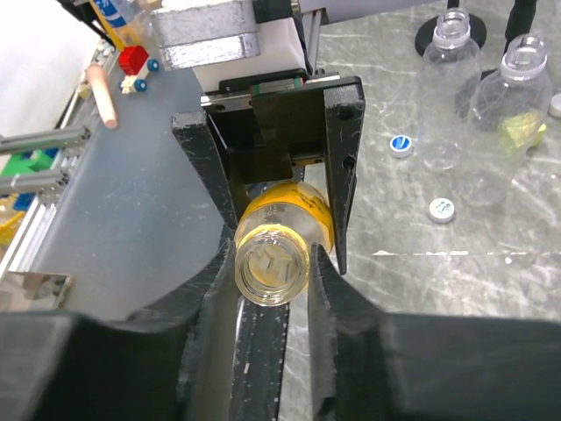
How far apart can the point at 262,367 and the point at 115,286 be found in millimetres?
278

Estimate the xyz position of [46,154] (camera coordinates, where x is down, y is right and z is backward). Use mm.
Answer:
(-123, -550, -778)

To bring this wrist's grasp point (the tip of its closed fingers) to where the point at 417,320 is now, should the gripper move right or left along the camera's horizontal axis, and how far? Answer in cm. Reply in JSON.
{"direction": "right", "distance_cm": 1.8}

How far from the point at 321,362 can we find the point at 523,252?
41.1 centimetres

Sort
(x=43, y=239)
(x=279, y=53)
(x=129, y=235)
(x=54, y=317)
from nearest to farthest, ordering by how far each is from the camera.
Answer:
(x=54, y=317)
(x=279, y=53)
(x=129, y=235)
(x=43, y=239)

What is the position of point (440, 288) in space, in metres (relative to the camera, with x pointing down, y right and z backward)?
(0.092, 0.178, -0.398)

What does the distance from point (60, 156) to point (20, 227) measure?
17.4cm

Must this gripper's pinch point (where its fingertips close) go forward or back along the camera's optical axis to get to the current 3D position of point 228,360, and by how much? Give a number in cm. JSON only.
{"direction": "back", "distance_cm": 4.3}

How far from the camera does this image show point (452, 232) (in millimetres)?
425

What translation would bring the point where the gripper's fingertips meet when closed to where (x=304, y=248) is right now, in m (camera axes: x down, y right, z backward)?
(-0.002, 0.013, 0.007)

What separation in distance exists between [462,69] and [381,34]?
1.178ft

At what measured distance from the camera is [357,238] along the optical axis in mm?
459

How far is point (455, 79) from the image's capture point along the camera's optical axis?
0.340m

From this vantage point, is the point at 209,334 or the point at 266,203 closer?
the point at 209,334

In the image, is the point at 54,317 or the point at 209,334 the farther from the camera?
the point at 209,334

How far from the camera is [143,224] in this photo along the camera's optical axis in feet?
1.909

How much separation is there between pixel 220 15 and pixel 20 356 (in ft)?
0.442

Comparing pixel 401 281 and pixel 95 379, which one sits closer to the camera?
pixel 95 379

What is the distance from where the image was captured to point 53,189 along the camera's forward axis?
69.9 centimetres

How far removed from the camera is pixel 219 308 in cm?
9.2

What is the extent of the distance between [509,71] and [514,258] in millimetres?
215

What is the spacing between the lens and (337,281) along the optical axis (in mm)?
99

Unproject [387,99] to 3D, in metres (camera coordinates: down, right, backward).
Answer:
(-0.178, 0.163, -0.559)

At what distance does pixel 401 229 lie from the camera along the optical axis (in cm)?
44.7

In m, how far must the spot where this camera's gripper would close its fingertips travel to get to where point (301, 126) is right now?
0.086

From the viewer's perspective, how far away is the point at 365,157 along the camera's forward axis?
20.37 inches

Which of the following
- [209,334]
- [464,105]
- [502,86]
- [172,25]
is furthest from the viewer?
[464,105]
